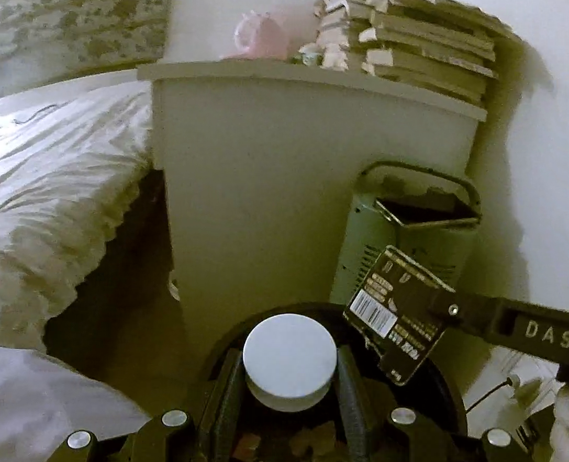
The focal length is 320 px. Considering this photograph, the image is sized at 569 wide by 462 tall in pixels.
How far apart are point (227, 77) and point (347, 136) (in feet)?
0.701

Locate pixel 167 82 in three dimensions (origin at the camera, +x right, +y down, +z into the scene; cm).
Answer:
(-17.7, -23.3, 43.8)

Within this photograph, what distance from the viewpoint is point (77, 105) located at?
125.4 cm

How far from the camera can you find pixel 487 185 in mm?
538

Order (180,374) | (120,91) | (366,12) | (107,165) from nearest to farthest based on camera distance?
(366,12) < (180,374) < (107,165) < (120,91)

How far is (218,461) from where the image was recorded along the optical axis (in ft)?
0.213

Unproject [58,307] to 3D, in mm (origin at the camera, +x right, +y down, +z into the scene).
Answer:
(-443, 132, 506)

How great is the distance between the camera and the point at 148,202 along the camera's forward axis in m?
1.151

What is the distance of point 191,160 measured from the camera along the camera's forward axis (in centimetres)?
50.9

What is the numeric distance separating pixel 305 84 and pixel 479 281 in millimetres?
484

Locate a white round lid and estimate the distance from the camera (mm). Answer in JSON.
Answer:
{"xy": [288, 361], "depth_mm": 109}

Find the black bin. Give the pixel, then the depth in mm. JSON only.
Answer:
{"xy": [446, 391], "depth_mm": 286}

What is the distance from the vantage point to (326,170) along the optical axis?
541 mm

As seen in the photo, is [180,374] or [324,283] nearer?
[324,283]

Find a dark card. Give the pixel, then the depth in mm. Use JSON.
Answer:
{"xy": [393, 325], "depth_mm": 179}

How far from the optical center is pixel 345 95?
480mm

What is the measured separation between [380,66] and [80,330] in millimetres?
814

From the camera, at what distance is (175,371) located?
0.769 m

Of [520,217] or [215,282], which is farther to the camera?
[215,282]

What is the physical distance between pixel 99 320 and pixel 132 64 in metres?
1.327
